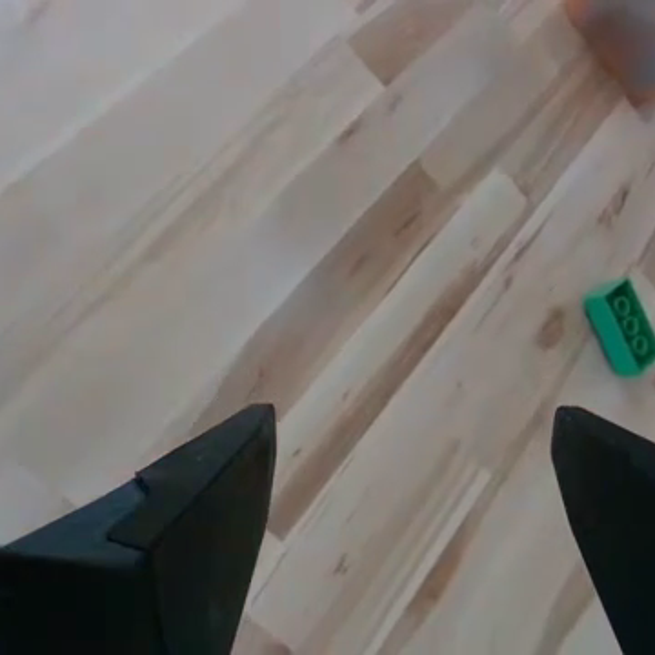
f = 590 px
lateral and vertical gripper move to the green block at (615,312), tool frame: right: 16 cm and down: 7 cm
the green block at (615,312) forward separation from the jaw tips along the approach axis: 30 cm
